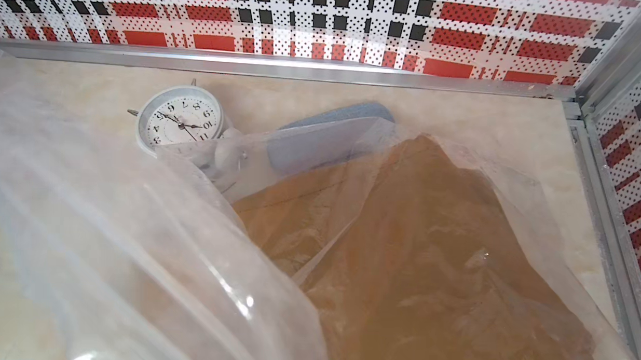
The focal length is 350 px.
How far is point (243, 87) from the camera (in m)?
0.521
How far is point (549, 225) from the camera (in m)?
0.412
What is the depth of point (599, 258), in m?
0.394
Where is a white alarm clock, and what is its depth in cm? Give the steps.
Pixel: (181, 120)
Endpoints: (138, 122), (221, 109)
Span in the image = √((221 − 138)² + (122 − 109)²) = 84 px
Real span ≈ 10.2 cm
Distance from the camera = focal length × real span / span in the image = 350 × 10.2 / 84 = 42.5 cm
